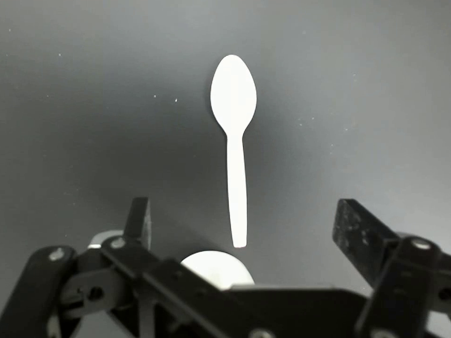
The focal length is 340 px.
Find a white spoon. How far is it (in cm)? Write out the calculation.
Pixel: (233, 96)
Edge pixels: (233, 55), (233, 245)
Size in the image = 245 − 55 = 190 px
Physical size ≈ 14.5 cm
Distance from the camera = focal length × physical size ÷ size in the image = 340 × 14.5 ÷ 190 = 25.9 cm
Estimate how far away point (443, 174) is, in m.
0.26
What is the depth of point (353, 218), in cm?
14.5
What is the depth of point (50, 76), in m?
0.24
